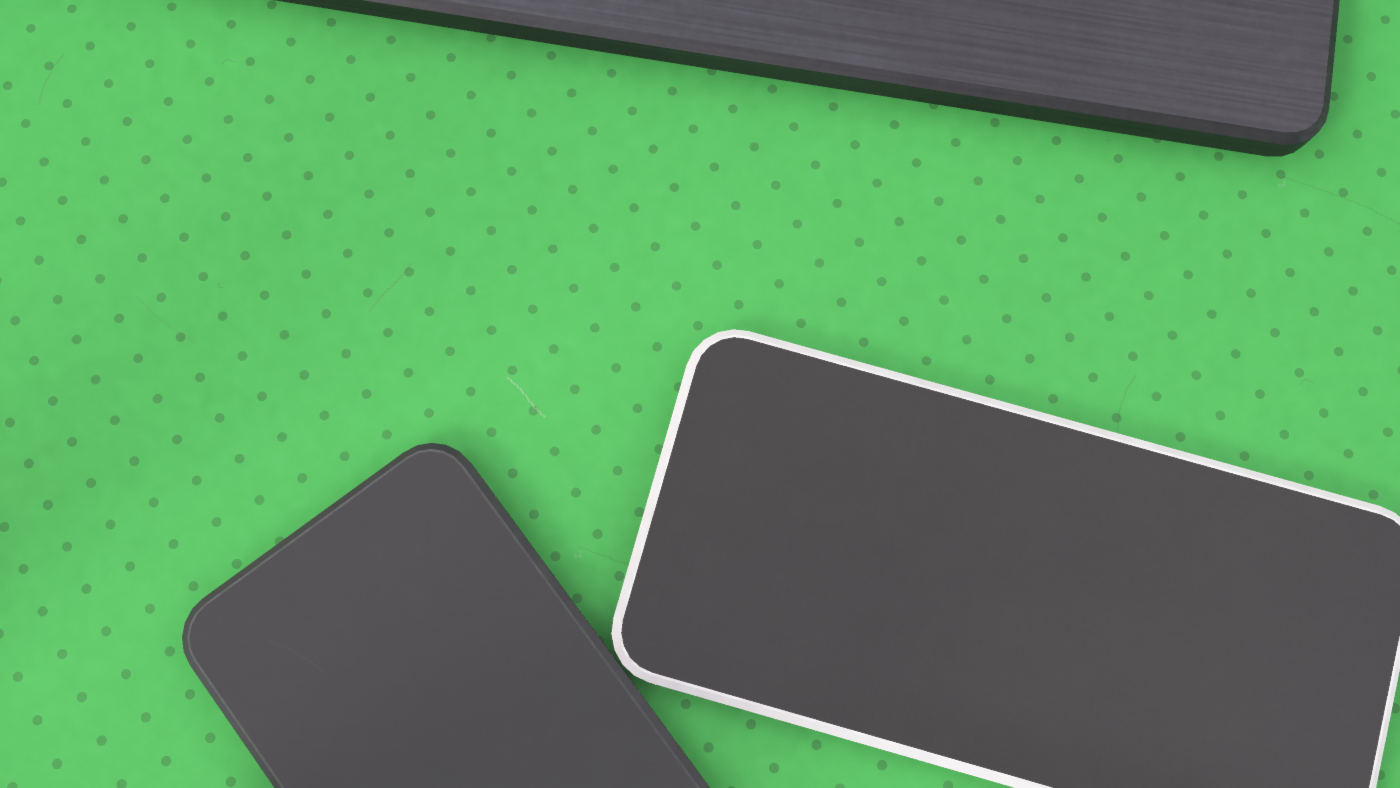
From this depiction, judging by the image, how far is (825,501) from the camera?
33.4 cm

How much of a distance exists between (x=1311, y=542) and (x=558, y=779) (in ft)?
0.524

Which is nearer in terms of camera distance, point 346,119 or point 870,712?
point 870,712

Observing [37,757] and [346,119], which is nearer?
[37,757]

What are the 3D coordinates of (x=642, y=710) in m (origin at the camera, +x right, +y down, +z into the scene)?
(-0.011, 0.063, 0.326)

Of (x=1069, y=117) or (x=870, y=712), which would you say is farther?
(x=1069, y=117)

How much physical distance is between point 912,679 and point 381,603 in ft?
0.354

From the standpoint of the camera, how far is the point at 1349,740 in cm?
32.6

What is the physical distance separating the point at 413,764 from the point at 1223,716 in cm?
16.2

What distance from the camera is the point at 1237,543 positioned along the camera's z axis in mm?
333

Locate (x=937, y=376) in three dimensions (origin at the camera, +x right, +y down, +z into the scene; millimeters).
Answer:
(50, -4, 347)

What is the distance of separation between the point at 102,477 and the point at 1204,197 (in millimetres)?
242

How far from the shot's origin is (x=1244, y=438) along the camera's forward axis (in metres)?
0.345

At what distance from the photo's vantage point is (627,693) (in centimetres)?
32.6

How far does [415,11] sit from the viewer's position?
352 millimetres

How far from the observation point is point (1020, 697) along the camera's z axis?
0.327 meters

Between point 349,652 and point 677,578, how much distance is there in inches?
2.65

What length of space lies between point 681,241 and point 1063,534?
10.1 centimetres

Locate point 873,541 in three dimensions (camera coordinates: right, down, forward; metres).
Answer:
(0.035, 0.030, 0.332)

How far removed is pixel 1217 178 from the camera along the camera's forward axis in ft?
1.166

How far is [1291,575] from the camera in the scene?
1.088 feet
